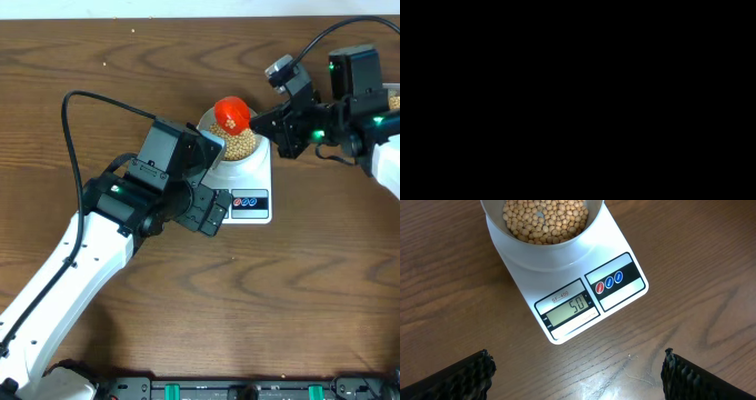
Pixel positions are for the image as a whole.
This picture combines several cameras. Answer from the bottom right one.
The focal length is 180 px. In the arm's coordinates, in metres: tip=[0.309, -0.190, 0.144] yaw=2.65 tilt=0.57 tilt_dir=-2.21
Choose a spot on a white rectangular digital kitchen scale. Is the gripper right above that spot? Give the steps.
White rectangular digital kitchen scale: at (567, 305)
Spot straight below the gripper: (568, 338)
Error right in the image ≈ -0.002 m
Error up in the image ≈ 0.041 m
Image right, in the arm's axes = (cos(yaw), sin(yaw)) = (cos(2.65), sin(2.65)) = (-0.882, 0.472)
Image up, in the arm's axes = (-sin(yaw), cos(yaw)) = (-0.472, -0.882)
Move = error right × image right + error up × image up = -0.002 × (-0.882, 0.472) + 0.041 × (-0.472, -0.882) = (-0.018, -0.037) m
Goal = tip + move = (0.309, -0.190) + (-0.018, -0.037) = (0.291, -0.227) m
Length of the move = √((-0.018)² + (-0.037)²) = 0.041 m
Lined up (within 0.02 m)? 0.041 ≥ 0.02, so no
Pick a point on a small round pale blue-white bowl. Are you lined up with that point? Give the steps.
Small round pale blue-white bowl: at (539, 253)
Spot straight below the gripper: (568, 338)
Error right in the image ≈ -0.034 m
Error up in the image ≈ 0.095 m
Image right, in the arm's axes = (cos(yaw), sin(yaw)) = (cos(2.65), sin(2.65)) = (-0.882, 0.472)
Image up, in the arm's axes = (-sin(yaw), cos(yaw)) = (-0.472, -0.882)
Move = error right × image right + error up × image up = -0.034 × (-0.882, 0.472) + 0.095 × (-0.472, -0.882) = (-0.015, -0.100) m
Goal = tip + move = (0.309, -0.190) + (-0.015, -0.100) = (0.294, -0.290) m
Length of the move = √((-0.015)² + (-0.100)²) = 0.101 m
Lined up (within 0.02 m)? 0.101 ≥ 0.02, so no
